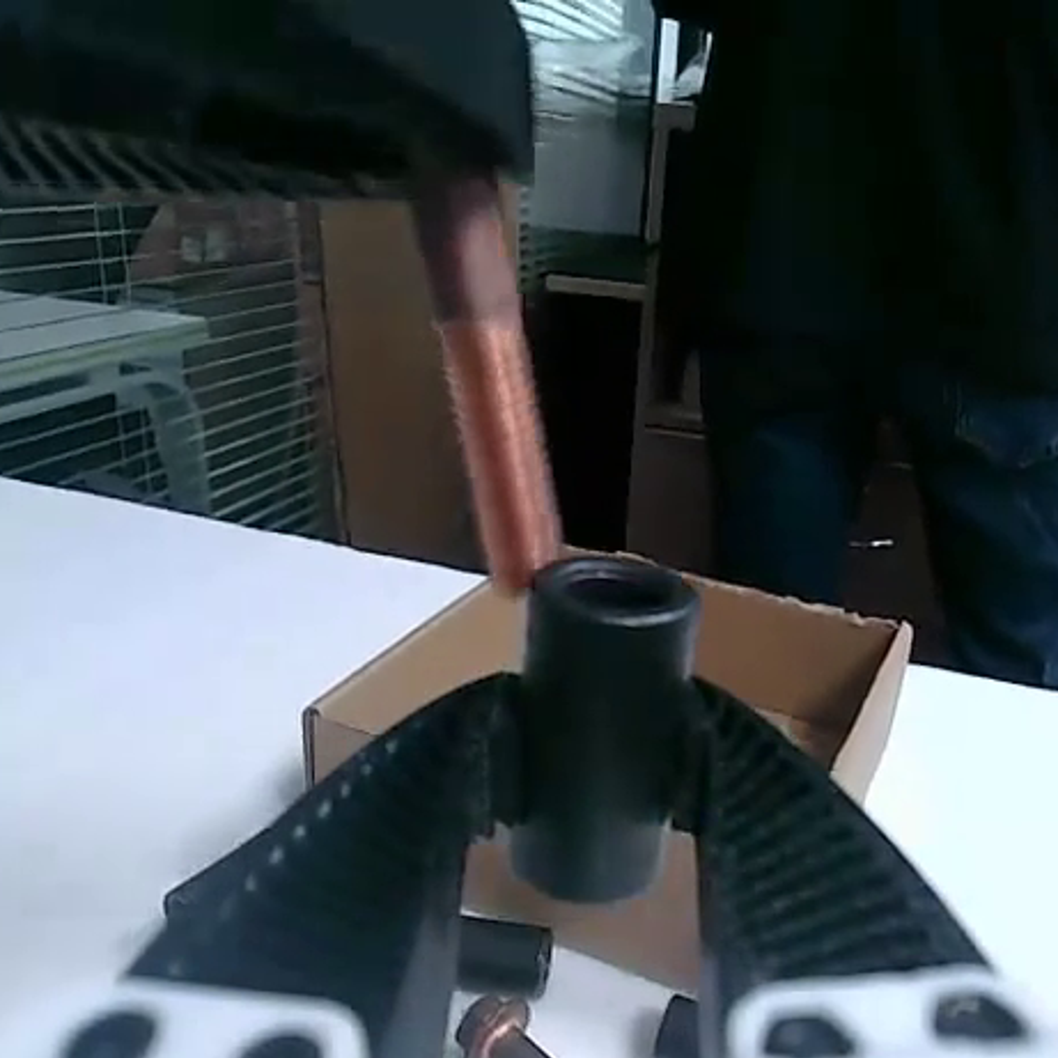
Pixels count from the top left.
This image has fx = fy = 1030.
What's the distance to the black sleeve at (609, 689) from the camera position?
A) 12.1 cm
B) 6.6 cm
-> A)
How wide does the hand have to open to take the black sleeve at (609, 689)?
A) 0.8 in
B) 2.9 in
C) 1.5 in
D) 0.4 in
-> A)
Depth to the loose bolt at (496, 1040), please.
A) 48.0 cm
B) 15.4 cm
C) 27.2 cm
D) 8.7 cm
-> C)
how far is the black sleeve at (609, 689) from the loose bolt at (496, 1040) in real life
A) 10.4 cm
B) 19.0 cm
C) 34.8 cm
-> B)
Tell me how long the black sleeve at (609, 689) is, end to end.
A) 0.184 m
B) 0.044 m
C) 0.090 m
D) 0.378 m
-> B)
